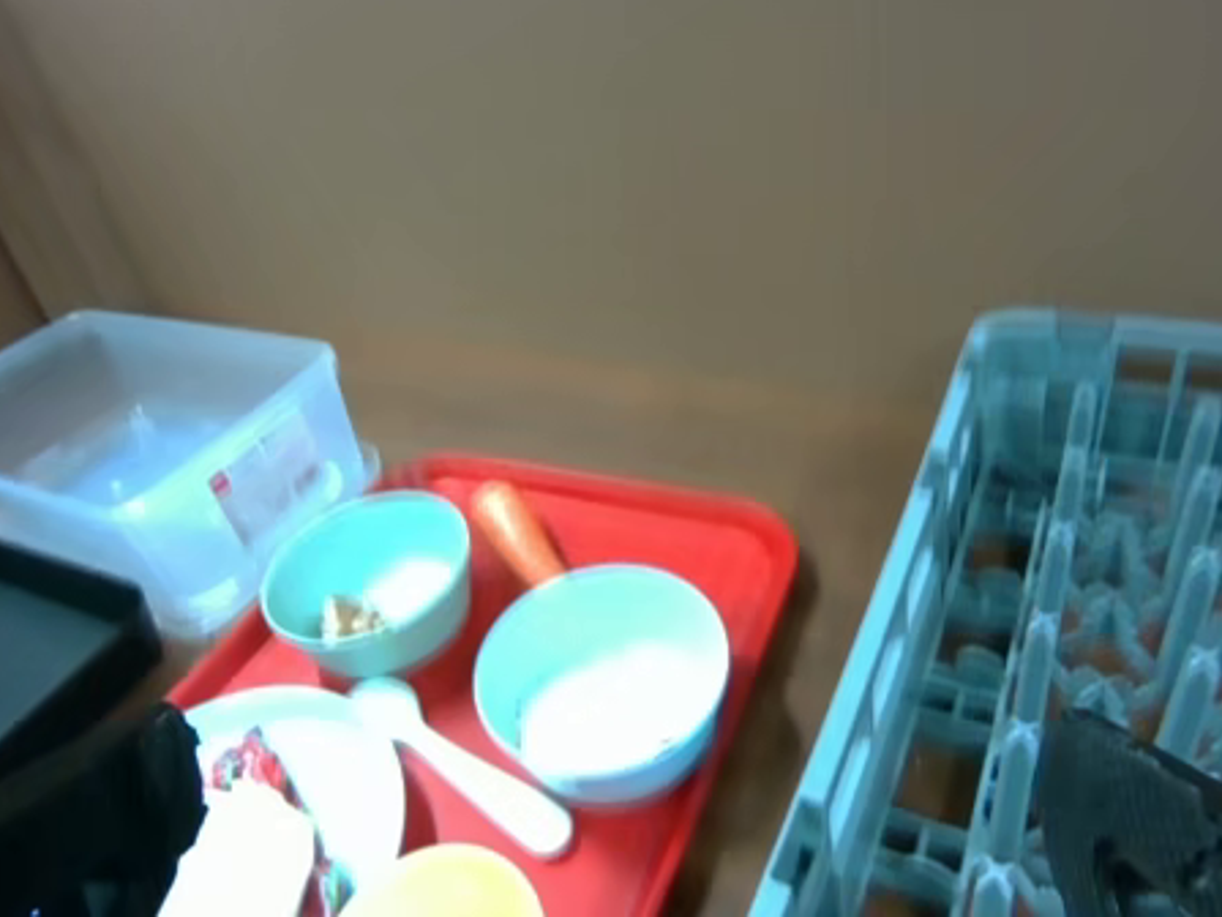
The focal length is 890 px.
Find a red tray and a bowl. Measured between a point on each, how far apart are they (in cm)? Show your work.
Red tray: pixel (707, 536), depth ≈ 53.4 cm
Bowl: pixel (604, 653), depth ≈ 46.2 cm
Difference across the image ≈ 8.1 cm
Depth difference = 53.4 - 46.2 = 7.2 cm
Distance = √(difference across the image² + depth difference²) = √(8.1² + 7.2²) = 10.8 cm
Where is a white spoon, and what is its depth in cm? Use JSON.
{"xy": [511, 803], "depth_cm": 40.4}
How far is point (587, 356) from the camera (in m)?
0.730
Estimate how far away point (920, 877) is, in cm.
34.0
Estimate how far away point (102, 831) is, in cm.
7.8
